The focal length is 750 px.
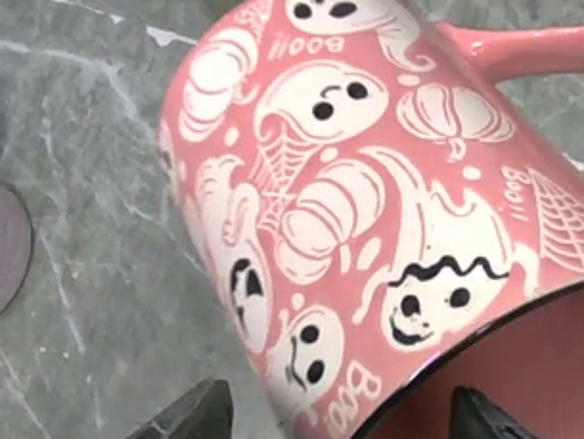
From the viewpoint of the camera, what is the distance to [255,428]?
374 mm

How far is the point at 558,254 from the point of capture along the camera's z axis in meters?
0.123

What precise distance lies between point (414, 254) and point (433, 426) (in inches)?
2.76

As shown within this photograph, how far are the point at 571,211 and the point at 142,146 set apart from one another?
353 mm

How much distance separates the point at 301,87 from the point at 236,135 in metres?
0.018

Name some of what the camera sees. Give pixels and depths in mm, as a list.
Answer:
- patterned mug (368, 231): 137 mm

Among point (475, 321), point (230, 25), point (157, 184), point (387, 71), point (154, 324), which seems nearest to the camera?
point (475, 321)

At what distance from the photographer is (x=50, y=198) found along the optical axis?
461 mm

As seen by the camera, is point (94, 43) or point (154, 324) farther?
point (94, 43)

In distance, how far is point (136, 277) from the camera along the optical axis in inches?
16.75

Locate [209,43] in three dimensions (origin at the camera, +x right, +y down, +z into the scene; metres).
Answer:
(-0.019, -0.041, 0.186)

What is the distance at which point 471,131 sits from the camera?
14.6cm

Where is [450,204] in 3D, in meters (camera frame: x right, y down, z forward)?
(0.028, -0.003, 0.133)

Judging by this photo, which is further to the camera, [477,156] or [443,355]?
[477,156]

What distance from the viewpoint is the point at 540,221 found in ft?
0.420

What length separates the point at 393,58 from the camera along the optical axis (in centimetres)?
16.5

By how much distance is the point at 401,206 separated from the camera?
0.447 feet

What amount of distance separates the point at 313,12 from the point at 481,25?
26.4 centimetres
